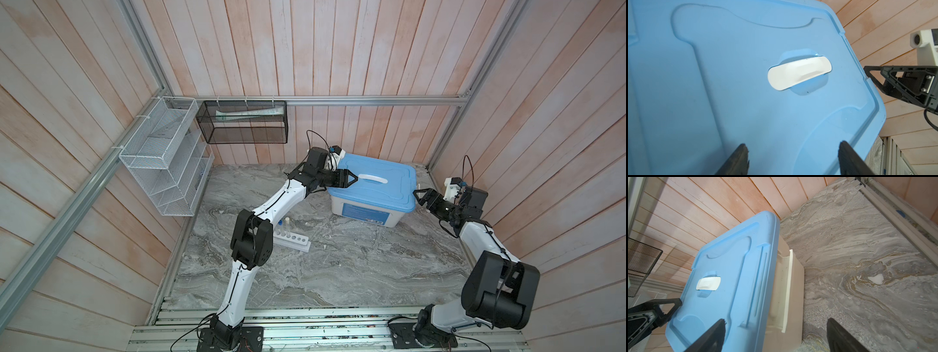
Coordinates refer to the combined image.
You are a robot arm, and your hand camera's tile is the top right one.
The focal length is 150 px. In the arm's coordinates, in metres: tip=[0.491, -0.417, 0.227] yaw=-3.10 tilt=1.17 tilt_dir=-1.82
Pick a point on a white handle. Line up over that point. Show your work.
White handle: at (800, 73)
Going straight down, the gripper lands at: (770, 156)
Gap right in the picture ~ 0.029 m
Gap up in the picture ~ 0.080 m
Picture right, in the arm's axes = (cos(yaw), sin(yaw)) = (cos(-3.10), sin(-3.10)) = (-0.999, -0.042)
Picture up, in the arm's axes = (-sin(yaw), cos(yaw)) = (0.042, -0.999)
Move = gap right * picture right + gap up * picture up = 0.029 * (-0.999, -0.042) + 0.080 * (0.042, -0.999) = (-0.026, -0.081) m
New position = tip + move = (0.491, -0.417) + (-0.026, -0.081) = (0.465, -0.498) m
Distance to move = sqrt((-0.026)**2 + (-0.081)**2) = 0.085 m
Lined up already (within 0.02 m)? 0.085 >= 0.02, so no
